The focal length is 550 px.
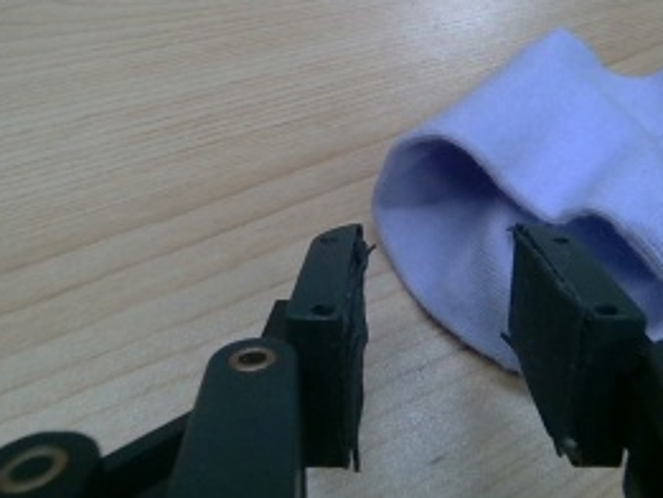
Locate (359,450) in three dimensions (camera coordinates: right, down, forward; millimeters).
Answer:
(6, 42, 115)

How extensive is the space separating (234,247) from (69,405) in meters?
0.050

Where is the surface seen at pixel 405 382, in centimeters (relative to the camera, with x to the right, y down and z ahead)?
(1.6, 2.9, 12.1)

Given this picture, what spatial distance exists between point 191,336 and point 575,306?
0.288ft

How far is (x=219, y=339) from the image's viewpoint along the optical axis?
0.129 m

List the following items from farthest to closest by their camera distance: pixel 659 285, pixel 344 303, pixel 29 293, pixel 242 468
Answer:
1. pixel 29 293
2. pixel 659 285
3. pixel 344 303
4. pixel 242 468

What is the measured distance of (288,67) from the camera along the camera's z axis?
173mm

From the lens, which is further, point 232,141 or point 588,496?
point 232,141

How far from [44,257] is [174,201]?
1.32 inches

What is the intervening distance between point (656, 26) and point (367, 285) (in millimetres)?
138

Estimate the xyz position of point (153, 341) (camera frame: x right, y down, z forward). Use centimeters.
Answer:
(-4.0, 2.1, 12.9)

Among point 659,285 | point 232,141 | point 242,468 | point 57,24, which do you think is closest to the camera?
point 242,468

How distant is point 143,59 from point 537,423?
0.154 m

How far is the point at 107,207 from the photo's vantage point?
5.88 inches

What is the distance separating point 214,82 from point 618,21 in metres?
0.136

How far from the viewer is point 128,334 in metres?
0.131

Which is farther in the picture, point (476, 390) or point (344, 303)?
point (476, 390)

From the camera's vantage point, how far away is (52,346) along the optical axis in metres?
0.131

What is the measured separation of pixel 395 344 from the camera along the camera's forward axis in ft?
0.412

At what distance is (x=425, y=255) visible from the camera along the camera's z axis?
0.125 metres

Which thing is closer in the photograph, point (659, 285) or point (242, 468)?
point (242, 468)

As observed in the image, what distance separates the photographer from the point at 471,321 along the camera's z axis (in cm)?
11.7

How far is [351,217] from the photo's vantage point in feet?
0.471
